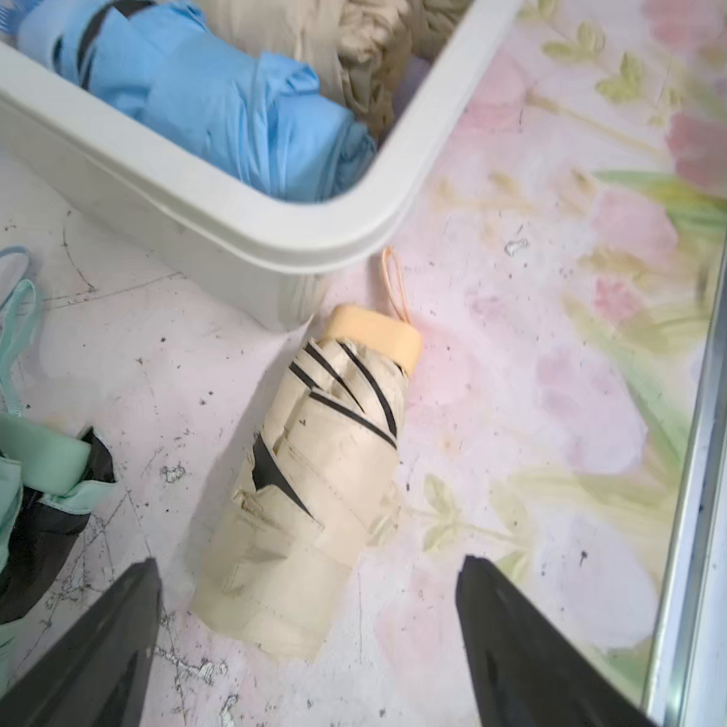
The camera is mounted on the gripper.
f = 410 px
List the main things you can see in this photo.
Folded umbrellas, white bin, floral-patterned surface, gripper fingers
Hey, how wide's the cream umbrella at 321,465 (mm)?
68 mm
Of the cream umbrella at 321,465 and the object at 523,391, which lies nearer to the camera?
the cream umbrella
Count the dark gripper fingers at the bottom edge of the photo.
Two
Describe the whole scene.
A folded cream umbrella with black streaks and a pale orange end lies on a worn white surface with a pink and green floral pattern, between two dark gripper fingers. Above it is a white plastic bin holding blue and beige folded bundles. A mint-green and black item is partly visible at the left edge, and a metallic rim runs along the right.
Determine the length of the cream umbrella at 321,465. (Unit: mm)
187 mm
